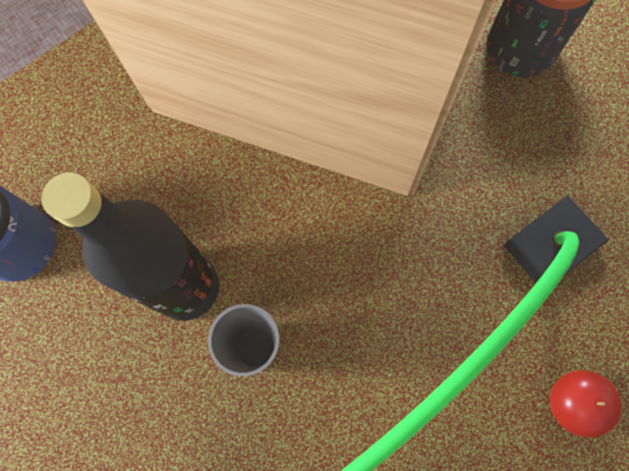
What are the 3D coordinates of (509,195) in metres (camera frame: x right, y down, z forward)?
(0.225, -0.046, 0.657)

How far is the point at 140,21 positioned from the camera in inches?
19.73

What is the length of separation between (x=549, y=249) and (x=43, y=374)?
1.839ft

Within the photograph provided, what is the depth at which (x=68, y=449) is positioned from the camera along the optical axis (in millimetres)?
592

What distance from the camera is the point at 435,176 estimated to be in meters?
0.666

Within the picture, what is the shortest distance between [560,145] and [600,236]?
0.408 feet

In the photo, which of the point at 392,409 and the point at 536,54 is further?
the point at 536,54

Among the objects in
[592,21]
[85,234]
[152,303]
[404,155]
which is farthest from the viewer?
[592,21]

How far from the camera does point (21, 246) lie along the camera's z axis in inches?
22.95

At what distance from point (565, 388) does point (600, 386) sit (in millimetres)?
30

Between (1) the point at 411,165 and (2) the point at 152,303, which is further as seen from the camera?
(1) the point at 411,165

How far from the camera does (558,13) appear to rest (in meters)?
0.580

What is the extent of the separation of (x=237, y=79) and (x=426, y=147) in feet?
0.621

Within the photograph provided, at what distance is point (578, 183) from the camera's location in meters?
0.659

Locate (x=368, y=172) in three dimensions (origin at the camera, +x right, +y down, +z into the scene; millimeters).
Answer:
(60, -71, 636)

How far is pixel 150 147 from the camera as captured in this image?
68.4 cm

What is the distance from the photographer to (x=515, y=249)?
61.8 cm
